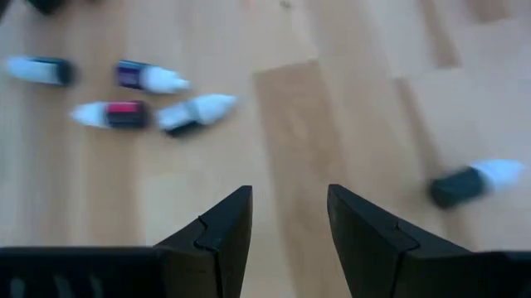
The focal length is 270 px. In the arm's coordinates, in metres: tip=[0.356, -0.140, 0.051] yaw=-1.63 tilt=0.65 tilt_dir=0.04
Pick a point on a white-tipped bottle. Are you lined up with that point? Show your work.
White-tipped bottle: pixel (196, 112)
Going straight down, the gripper lands at: (291, 210)
Gap right in the picture ≈ -0.058 m
Gap up in the picture ≈ 0.058 m
Picture right, in the arm's axes = (cos(yaw), sin(yaw)) = (cos(-1.63), sin(-1.63)) = (-0.059, -0.998)
Picture up, in the arm's axes = (-sin(yaw), cos(yaw)) = (0.998, -0.059)
Move = gap right · picture right + gap up · picture up = -0.058 · (-0.059, -0.998) + 0.058 · (0.998, -0.059) = (0.061, 0.054) m
Target = tip + move = (0.356, -0.140) + (0.061, 0.054) = (0.417, -0.086) m
Length of the move = √(0.061² + 0.054²) = 0.081 m
Lined up (within 0.02 m)? 0.081 ≥ 0.02, so no
